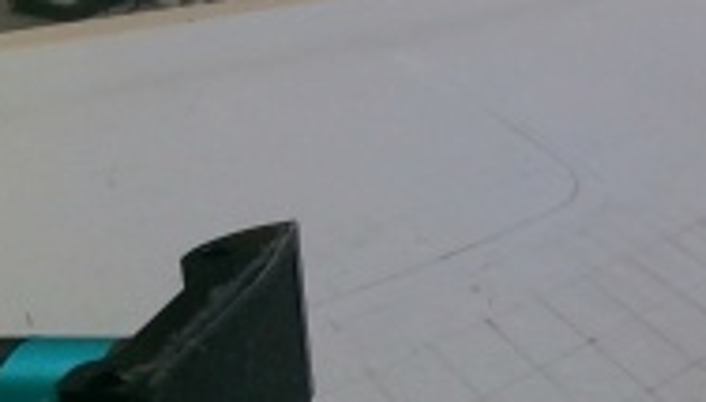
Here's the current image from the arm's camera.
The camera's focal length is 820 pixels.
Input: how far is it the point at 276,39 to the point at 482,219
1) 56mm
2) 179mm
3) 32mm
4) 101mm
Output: 2
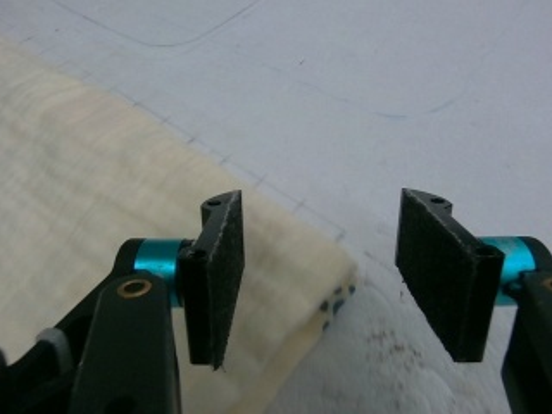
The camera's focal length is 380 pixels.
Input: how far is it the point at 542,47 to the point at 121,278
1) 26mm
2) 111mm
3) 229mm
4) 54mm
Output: 3
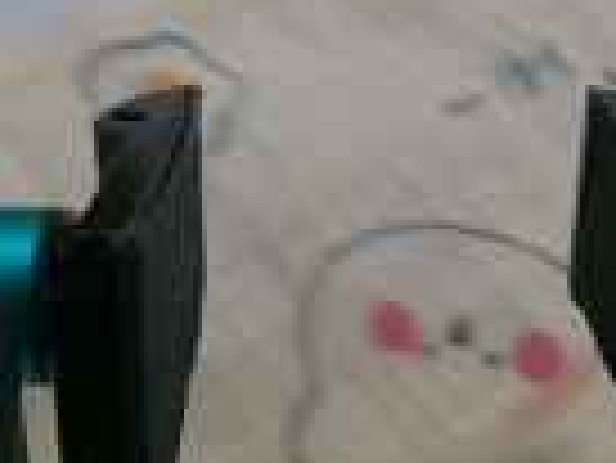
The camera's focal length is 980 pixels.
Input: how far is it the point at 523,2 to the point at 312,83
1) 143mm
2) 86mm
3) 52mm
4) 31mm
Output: 3
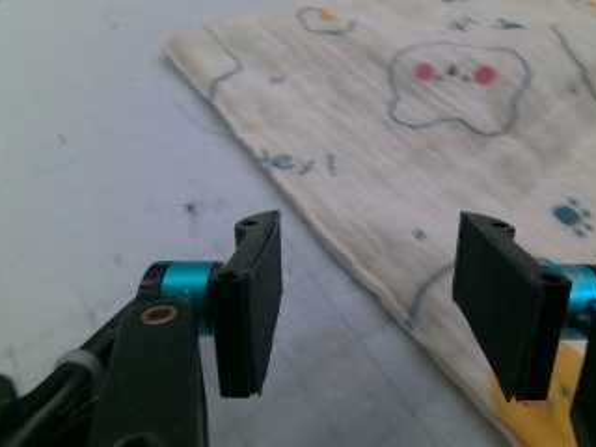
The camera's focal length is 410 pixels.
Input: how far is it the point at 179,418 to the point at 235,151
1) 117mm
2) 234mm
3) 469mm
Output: 1
